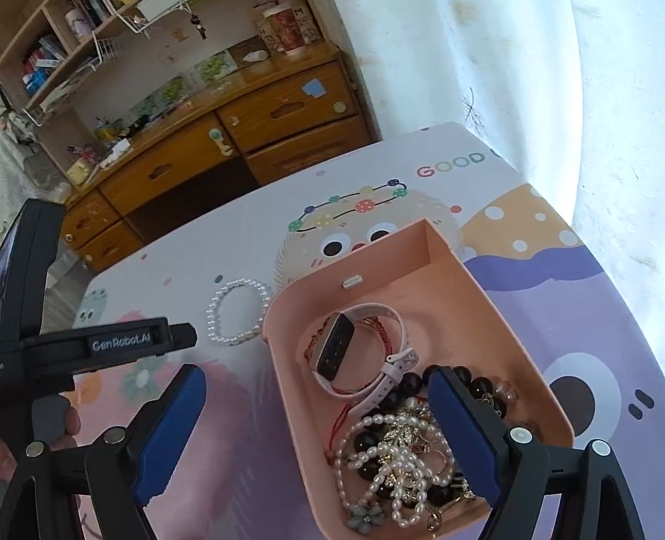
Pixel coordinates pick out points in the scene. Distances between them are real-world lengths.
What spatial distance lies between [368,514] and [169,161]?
0.949m

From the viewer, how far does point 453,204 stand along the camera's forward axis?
28.6 cm

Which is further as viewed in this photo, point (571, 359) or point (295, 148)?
point (295, 148)

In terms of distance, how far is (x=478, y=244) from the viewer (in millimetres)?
247

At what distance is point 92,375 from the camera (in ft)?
1.005

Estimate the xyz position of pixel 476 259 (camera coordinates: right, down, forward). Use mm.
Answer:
(117, -9, 239)

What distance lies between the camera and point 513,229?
244 mm

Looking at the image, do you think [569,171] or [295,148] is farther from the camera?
[295,148]

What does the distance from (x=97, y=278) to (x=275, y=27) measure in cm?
83.7

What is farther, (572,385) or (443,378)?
(572,385)

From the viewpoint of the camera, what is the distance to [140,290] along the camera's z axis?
379 mm

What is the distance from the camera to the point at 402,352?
172mm

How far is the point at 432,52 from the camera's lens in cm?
34.8

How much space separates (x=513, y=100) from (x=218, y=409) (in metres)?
0.378

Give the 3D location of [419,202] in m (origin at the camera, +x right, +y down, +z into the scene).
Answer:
(0.087, -0.068, 0.303)

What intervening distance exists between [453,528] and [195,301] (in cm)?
31.3

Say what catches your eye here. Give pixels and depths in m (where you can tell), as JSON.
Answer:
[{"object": "pink jewelry box", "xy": [529, 362], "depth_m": 0.134}, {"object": "smartwatch", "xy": [345, 347], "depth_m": 0.212}, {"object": "pale curtain", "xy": [560, 63]}]

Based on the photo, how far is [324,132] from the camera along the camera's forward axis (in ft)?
2.634
